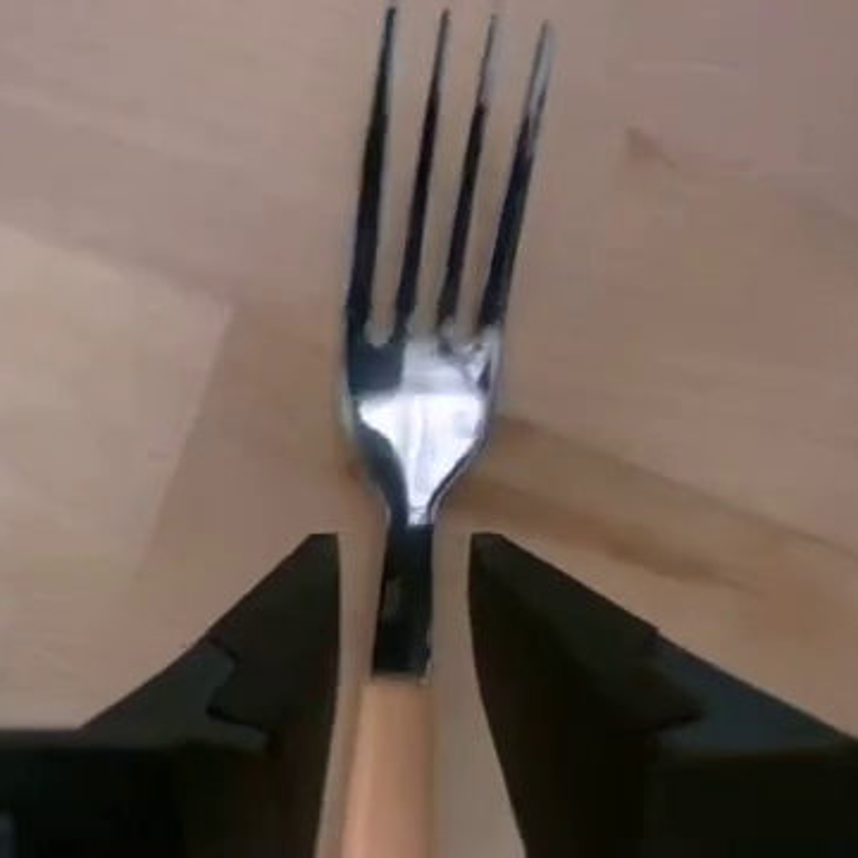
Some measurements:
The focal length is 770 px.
1. Shift needed to aim at the fork near (420, 377), excluding any forward motion (inches)?
right by 0.0 in / up by 1.0 in
2. Determine the axial distance between the fingertips and the fork near (420, 377). [inches]
~0.4 in
